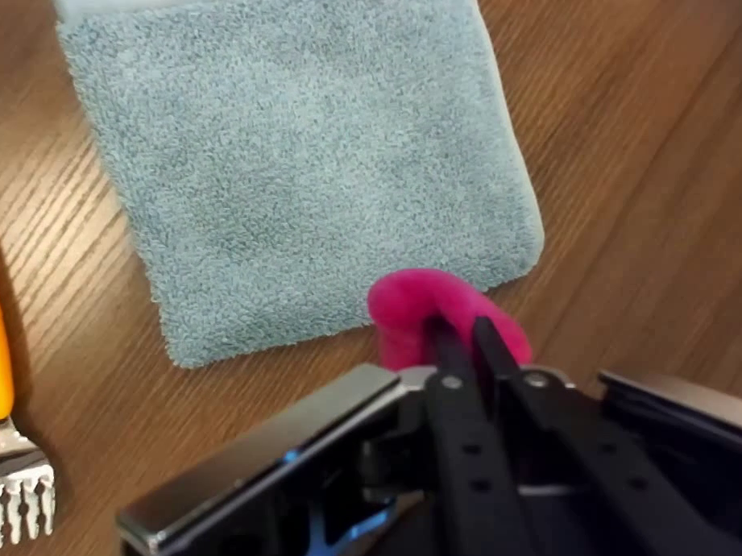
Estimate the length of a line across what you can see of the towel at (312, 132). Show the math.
Actual size ≈ 16.6 cm
Endpoints: (116, 190), (499, 78)
Size in pixels = √((499 − 116)² + (190 − 78)²) = 399 px
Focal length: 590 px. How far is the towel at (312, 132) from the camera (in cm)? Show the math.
Distance from the camera = focal length × actual size / size in pixels = 590 × 16.6 / 399 = 24.5 cm
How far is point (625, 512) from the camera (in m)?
0.08
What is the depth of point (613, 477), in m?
0.09
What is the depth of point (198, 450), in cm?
26.6
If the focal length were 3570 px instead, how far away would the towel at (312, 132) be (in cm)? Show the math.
Distance from the camera = focal length × actual size / size in pixels = 3570 × 16.6 / 399 = 148.5 cm
